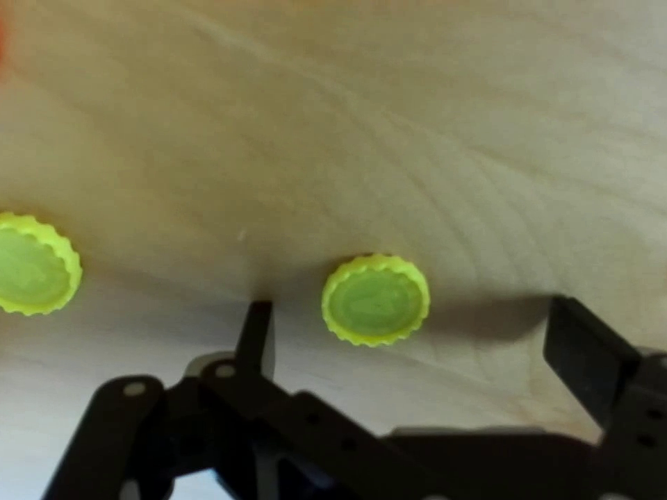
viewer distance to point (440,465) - 88 millimetres
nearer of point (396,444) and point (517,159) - Point (396,444)
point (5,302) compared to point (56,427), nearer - Point (5,302)
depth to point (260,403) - 100 millimetres
